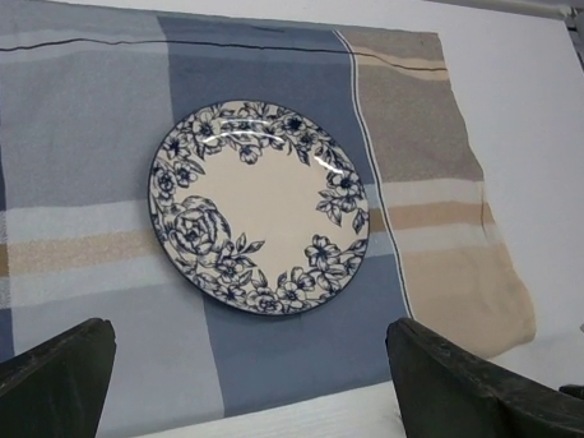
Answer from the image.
forward gap from fingertips along the gripper's pointing direction to the blue floral plate located at 259,207 = 26.3 cm
the placemat located at 75,91 forward separation from the gripper tips along the gripper's pointing direction = 32.4 cm
the placemat located at 75,91 side-to-side offset from the jaws = left: 16.7 cm
